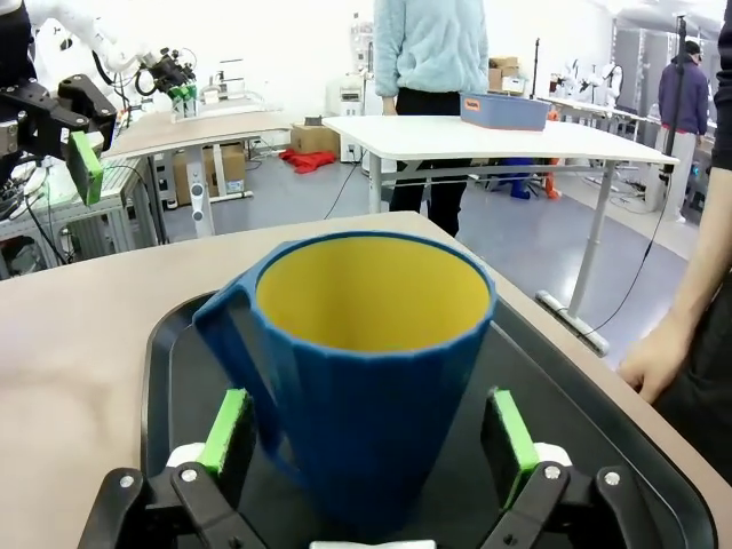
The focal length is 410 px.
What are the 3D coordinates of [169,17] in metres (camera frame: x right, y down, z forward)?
(-1.970, -2.659, 3.156)

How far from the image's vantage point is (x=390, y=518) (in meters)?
0.165

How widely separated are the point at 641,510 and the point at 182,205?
128.97 inches

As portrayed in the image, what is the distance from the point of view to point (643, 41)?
4.597 m

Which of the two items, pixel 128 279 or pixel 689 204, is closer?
pixel 128 279

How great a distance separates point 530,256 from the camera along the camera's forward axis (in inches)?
95.17

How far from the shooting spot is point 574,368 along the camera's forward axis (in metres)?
0.247

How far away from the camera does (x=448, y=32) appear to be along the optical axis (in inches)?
46.24

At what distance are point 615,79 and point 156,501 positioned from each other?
19.997ft

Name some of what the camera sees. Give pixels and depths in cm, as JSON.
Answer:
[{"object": "dark blue handled mug", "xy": [367, 361], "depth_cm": 10.0}]

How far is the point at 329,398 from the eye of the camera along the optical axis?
0.111 m

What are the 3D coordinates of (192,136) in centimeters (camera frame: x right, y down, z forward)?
(-52.2, -44.1, 110.3)

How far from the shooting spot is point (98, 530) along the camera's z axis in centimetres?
6.8

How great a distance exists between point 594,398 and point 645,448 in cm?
5.0

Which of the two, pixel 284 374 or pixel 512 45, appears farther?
pixel 512 45

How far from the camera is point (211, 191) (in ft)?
10.004

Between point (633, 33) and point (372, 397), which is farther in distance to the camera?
point (633, 33)

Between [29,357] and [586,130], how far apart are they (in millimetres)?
1767
